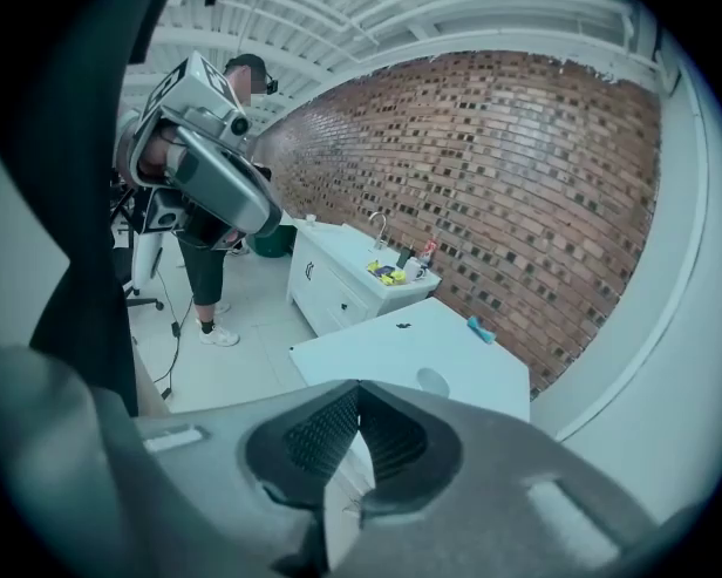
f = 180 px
Q: Guess how far the spot at 488,378 is from the lens. Reply in plain English.
A: Relative to the camera, the spot at 488,378 sits at a depth of 480 mm.
Q: What's the straight distance from the spot at 450,199 over to the spot at 393,361? Reply in plain English.
A: The distance from the spot at 450,199 to the spot at 393,361 is 945 mm.
Q: Give me the range from the camera to the spot at 244,297. Reply in plain English.
A: The spot at 244,297 lies at roughly 1465 mm from the camera.
Q: I'd like the distance from the camera to the spot at 450,199. Reply in plain English.
A: The spot at 450,199 is at a depth of 897 mm.
